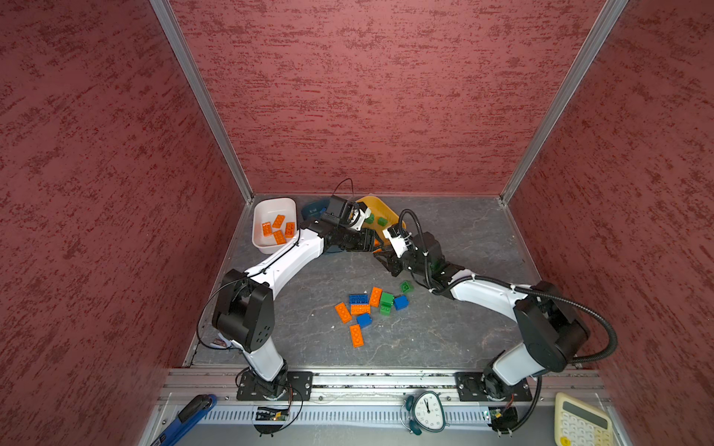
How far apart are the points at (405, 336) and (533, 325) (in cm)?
46.6
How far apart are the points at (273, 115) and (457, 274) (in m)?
0.816
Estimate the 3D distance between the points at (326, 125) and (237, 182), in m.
0.498
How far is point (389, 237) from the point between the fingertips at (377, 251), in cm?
11.2
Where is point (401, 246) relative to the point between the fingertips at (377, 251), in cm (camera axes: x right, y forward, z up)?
6.4, -9.1, 2.3
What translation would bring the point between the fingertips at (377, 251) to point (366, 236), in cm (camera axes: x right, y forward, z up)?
-3.6, -10.6, 5.3
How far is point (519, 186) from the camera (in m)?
1.182
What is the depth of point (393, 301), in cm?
89.4
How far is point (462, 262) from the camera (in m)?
1.031
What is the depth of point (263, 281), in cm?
47.8
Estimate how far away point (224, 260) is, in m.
1.084
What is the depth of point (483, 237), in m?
1.100
